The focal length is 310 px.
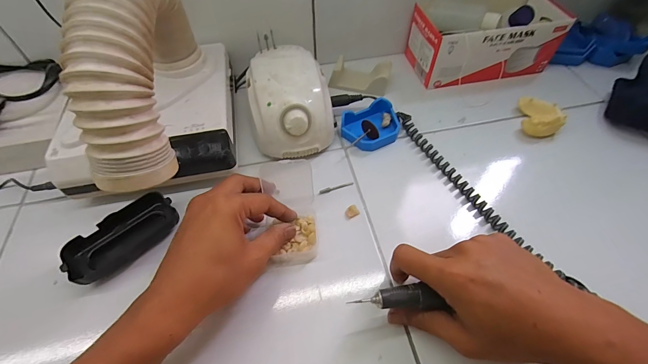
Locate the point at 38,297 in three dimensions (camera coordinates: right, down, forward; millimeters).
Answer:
(-309, 125, 337)

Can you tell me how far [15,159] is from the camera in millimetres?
401

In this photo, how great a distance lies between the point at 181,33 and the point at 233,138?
0.13 m

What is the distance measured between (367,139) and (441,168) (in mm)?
102

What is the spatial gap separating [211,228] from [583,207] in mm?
598

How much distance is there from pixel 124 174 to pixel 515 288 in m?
0.30

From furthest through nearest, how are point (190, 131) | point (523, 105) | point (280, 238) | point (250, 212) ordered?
point (523, 105)
point (190, 131)
point (280, 238)
point (250, 212)

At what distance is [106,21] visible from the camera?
217 millimetres

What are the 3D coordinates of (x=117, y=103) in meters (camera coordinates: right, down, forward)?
(-0.146, -0.056, 0.221)

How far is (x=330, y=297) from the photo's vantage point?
0.30 meters

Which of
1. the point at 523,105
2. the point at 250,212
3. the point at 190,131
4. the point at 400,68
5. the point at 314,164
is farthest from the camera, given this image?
the point at 400,68

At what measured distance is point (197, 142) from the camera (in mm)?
347

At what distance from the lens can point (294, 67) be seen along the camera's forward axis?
0.40 metres

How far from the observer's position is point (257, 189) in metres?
0.34

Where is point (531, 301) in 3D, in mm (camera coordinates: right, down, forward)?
(148, 85, 223)

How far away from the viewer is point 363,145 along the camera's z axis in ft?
1.34

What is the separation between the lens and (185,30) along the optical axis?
0.36 meters

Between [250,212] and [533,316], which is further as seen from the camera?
[250,212]

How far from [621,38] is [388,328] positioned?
58.5 centimetres

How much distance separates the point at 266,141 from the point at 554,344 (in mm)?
329

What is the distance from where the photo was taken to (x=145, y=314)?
0.22 metres

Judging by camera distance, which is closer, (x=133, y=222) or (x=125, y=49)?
(x=125, y=49)
